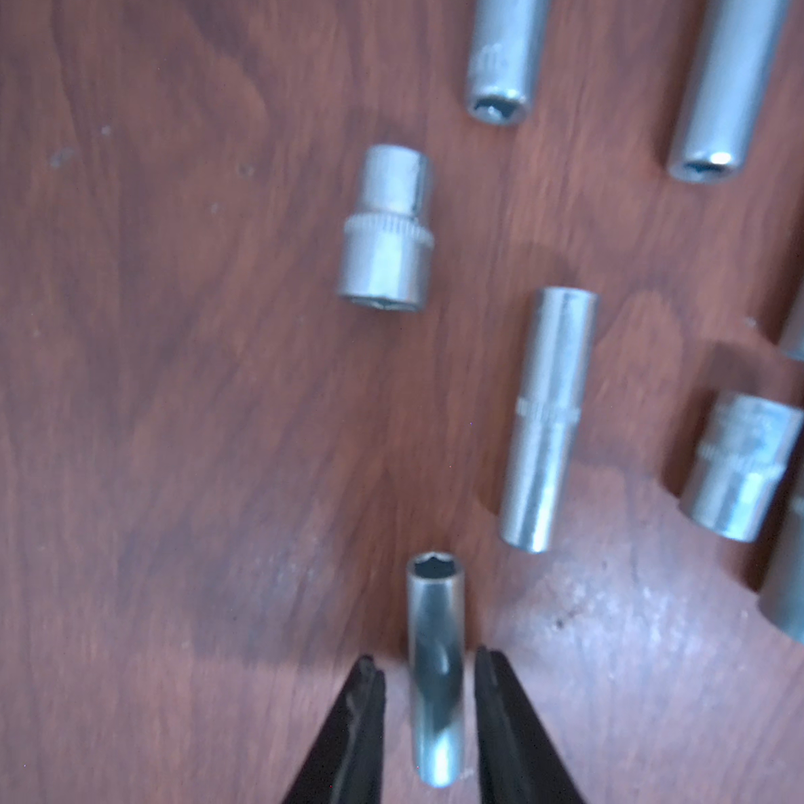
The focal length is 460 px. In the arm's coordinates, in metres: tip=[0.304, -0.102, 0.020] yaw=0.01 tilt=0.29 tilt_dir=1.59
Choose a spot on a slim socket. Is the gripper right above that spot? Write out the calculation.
Slim socket: pixel (429, 603)
Going straight down, the gripper lands at: (437, 658)
Gap right in the image ≈ -0.002 m
Gap up in the image ≈ 0.013 m
Image right, in the arm's axes = (cos(yaw), sin(yaw)) = (cos(0.01), sin(0.01)) = (1.000, 0.010)
Image up, in the arm's axes = (-sin(yaw), cos(yaw)) = (-0.010, 1.000)
Move = gap right · image right + gap up · image up = -0.002 · (1.000, 0.010) + 0.013 · (-0.010, 1.000) = (-0.002, 0.013) m
Target = tip + move = (0.304, -0.102) + (-0.002, 0.013) = (0.302, -0.089) m
Length of the move = √((-0.002)² + 0.013²) = 0.013 m
Lined up (within 0.02 m)? 0.013 < 0.02, so yes
